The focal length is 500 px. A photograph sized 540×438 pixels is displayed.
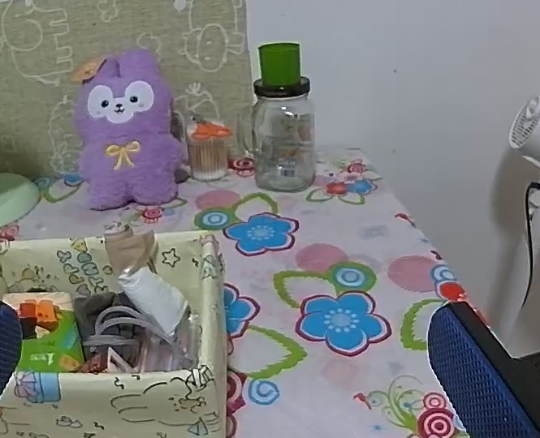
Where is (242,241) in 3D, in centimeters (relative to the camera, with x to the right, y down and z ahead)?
(-3.1, 2.5, 55.8)

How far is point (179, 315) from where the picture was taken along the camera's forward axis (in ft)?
1.23

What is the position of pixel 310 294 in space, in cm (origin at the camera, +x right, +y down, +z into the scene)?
(3.9, 7.1, 47.0)

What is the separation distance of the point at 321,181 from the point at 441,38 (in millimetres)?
319

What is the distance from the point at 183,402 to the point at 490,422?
0.672 ft

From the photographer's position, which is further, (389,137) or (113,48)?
(389,137)

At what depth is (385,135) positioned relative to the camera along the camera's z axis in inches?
31.63

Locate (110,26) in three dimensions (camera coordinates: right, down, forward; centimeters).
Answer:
(-23.0, -27.9, 66.5)

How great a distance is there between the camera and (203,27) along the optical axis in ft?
2.25

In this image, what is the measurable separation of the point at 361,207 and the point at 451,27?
1.192ft

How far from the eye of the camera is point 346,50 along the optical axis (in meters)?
0.73

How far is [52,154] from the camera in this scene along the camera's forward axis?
29.17 inches

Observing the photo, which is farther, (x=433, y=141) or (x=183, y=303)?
(x=433, y=141)

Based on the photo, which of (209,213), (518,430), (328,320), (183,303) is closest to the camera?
(518,430)

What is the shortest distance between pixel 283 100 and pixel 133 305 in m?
0.35

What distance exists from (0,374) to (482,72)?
2.791 feet

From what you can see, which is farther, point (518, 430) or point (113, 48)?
point (113, 48)

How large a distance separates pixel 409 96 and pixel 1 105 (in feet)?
2.16

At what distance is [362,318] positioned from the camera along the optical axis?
43.4 centimetres

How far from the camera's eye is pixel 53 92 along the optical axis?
0.70 meters

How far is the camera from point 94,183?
0.63 meters

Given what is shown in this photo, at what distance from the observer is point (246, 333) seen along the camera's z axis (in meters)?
0.42

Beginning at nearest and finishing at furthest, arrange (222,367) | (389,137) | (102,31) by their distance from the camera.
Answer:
1. (222,367)
2. (102,31)
3. (389,137)
